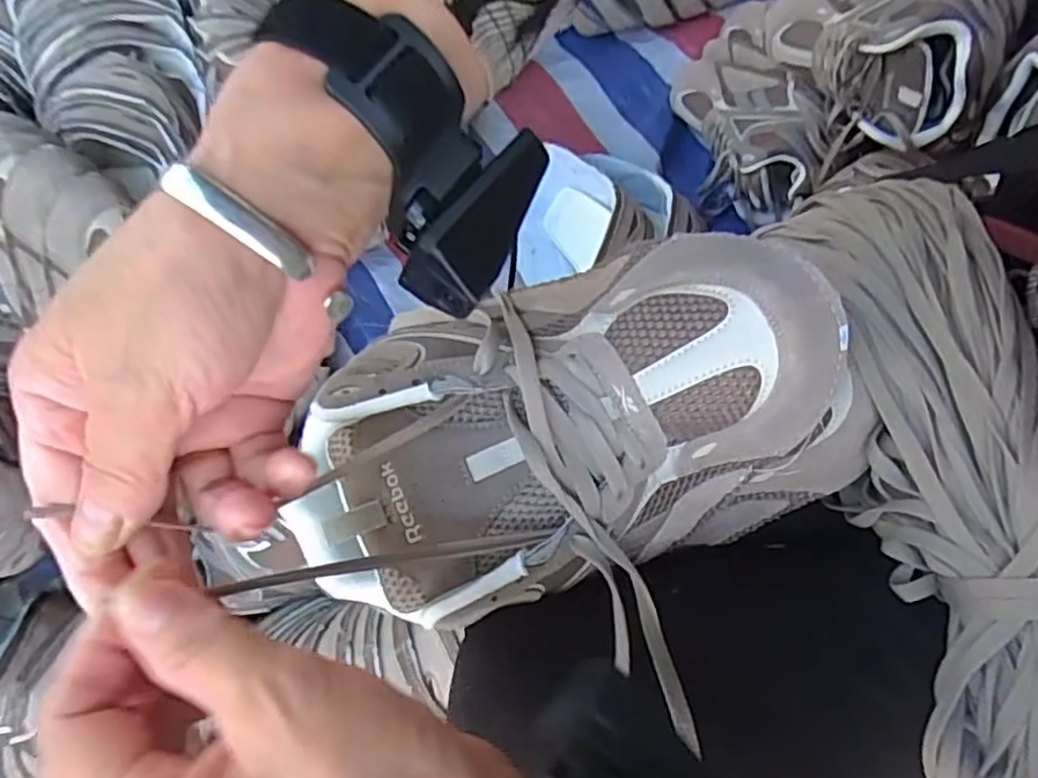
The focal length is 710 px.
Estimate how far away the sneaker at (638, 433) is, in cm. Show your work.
Opposite edges: (278, 512), (848, 332)
Actual span across the view ≈ 25.3 cm
Span in the image = √((848 - 278)² + (512 - 332)²) = 598 px
Depth = focal length · actual span / span in the image = 710 · 25.3 / 598 = 30.0 cm
